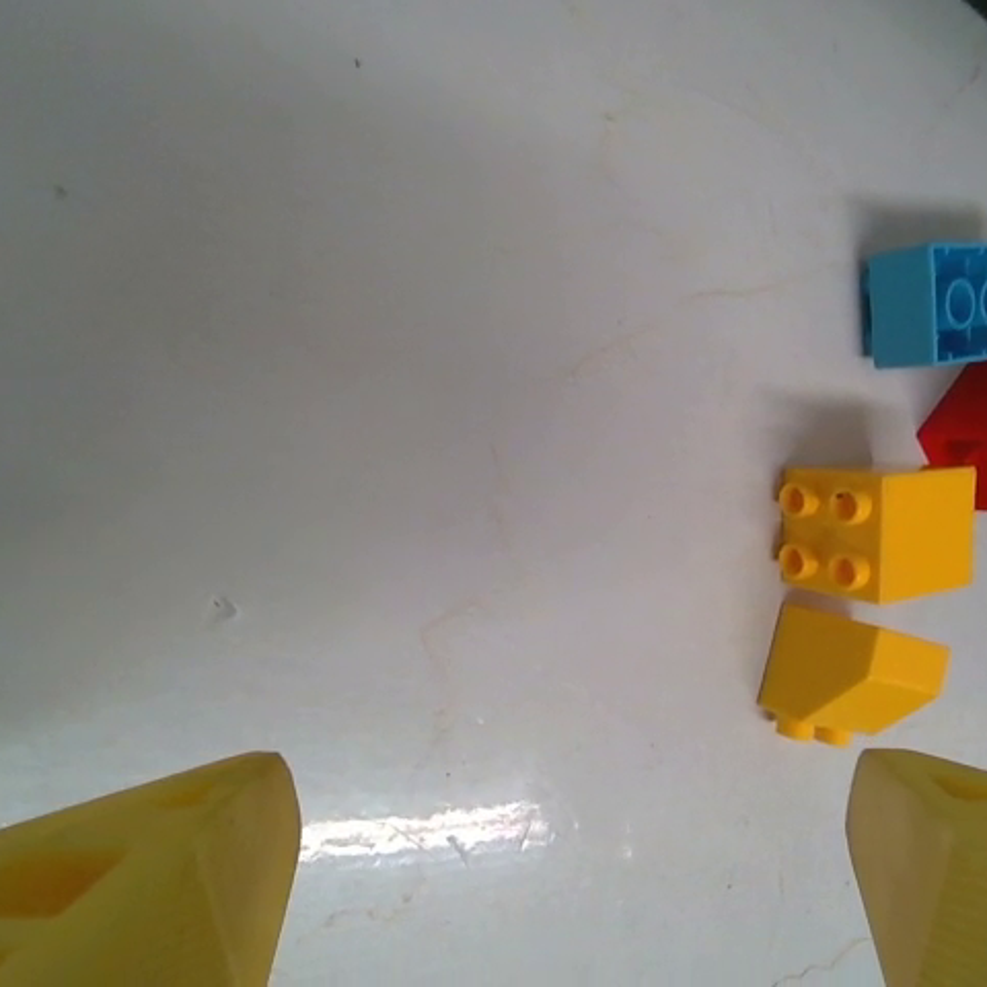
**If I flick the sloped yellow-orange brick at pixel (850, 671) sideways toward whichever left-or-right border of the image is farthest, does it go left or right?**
Left

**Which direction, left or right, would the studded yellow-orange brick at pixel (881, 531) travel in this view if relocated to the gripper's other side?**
Left

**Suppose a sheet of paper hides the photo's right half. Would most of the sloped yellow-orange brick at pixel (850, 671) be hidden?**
Yes

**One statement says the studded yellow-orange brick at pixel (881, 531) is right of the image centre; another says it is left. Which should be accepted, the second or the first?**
The first

